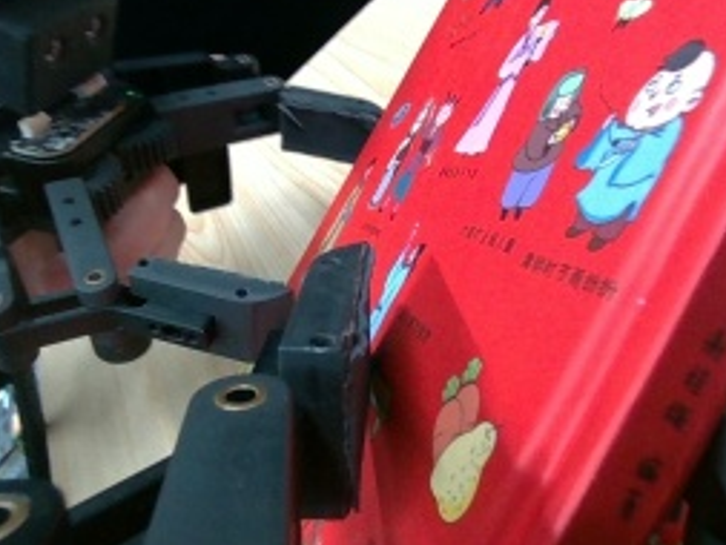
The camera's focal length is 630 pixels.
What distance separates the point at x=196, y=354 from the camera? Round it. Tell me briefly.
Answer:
12 in from the camera.
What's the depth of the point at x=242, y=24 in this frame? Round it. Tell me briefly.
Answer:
50 in, roughly.
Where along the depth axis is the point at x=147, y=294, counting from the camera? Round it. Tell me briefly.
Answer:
Maybe 7 in.
